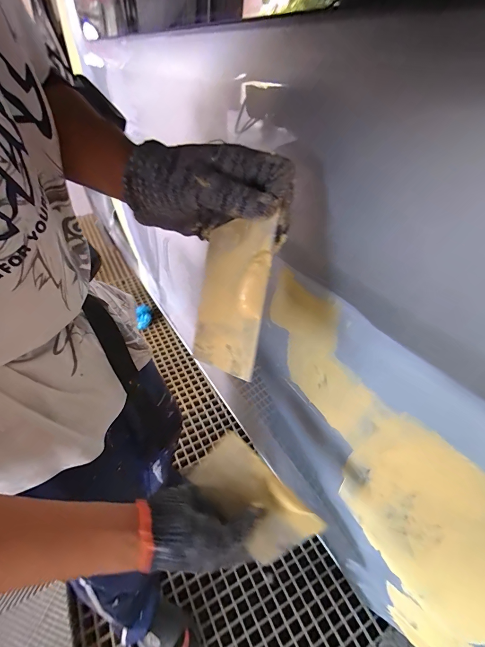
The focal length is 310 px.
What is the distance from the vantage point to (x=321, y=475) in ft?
1.701

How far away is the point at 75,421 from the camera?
395 mm

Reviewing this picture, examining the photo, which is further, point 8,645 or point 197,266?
point 8,645

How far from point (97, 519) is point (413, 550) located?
1.130 ft

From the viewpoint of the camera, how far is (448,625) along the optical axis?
35.7 cm

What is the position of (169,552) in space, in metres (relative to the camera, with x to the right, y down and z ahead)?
(-0.068, 0.212, 0.289)

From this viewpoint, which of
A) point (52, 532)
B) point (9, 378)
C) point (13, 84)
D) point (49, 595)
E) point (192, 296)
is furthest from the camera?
point (49, 595)

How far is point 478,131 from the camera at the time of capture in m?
0.314

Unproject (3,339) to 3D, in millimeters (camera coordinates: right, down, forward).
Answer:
(-235, 16, 307)

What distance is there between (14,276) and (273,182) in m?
0.241

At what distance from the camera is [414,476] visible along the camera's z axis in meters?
0.307

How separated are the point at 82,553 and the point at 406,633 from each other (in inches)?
19.40

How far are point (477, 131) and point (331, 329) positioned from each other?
0.806 feet

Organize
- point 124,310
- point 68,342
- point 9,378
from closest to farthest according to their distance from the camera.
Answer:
1. point 9,378
2. point 68,342
3. point 124,310

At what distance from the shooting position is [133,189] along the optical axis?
0.242 metres

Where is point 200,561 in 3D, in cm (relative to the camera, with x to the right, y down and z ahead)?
(-4.0, 22.6, 29.6)

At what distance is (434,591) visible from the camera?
353mm

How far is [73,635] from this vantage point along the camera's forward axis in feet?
2.793

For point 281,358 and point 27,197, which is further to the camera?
point 281,358

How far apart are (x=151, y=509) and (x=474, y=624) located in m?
0.344

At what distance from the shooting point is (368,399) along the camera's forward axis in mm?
327

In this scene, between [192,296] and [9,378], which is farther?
[192,296]

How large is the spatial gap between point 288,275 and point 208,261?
129 millimetres
